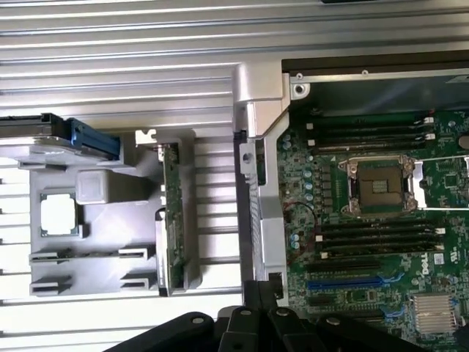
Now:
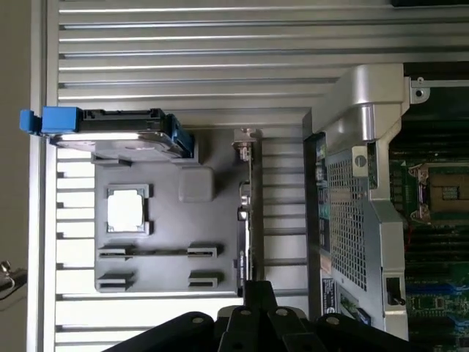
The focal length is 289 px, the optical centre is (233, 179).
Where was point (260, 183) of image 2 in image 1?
[193, 183]
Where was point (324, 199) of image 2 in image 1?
[250, 196]
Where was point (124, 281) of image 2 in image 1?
[57, 284]
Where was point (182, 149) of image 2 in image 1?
[103, 152]
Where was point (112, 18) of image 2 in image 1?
[45, 24]
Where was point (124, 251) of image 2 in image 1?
[56, 254]
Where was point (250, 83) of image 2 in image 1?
[182, 85]
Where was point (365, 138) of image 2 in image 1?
[250, 135]
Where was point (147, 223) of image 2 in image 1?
[81, 226]
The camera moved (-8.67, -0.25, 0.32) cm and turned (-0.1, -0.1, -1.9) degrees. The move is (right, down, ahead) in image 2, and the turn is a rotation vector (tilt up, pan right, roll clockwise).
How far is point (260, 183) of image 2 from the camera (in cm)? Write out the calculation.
Same point in image 1: (193, 183)
Lens distortion: small
With the camera's turn undone = (193, 183) rotated by (0.1, 0.1, 1.9) degrees = (193, 181)
Disparity in x = 193 - 260 = -67 px
Pixels from centre = 193 - 233 = -40 px
Depth = (focal length * move right - pixels from centre * move ahead) / disparity = (289 * (-8.67) - (-40) * 0.32) / (-67) = (-2505.63 - (-12.8)) / (-67) = -2492.83 / (-67) = 37.2 cm
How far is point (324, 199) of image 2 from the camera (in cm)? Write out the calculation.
Same point in image 1: (250, 196)
Lens distortion: small
With the camera's turn undone = (250, 196) rotated by (0.1, 0.1, 1.9) degrees = (250, 196)
Disparity in x = 250 - 324 = -74 px
Pixels from centre = 250 - 233 = 17 px
Depth = (focal length * move right - pixels from centre * move ahead) / disparity = (289 * (-8.67) - 17 * 0.32) / (-74) = (-2505.63 - 5.44) / (-74) = -2511.07 / (-74) = 33.9 cm
